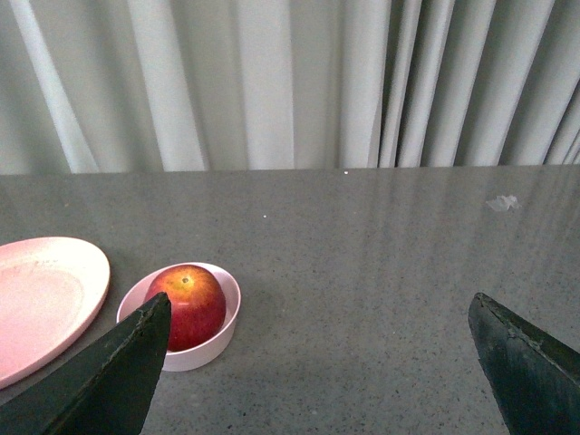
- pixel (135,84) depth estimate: 65cm
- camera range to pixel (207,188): 65cm
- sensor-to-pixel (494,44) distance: 59cm
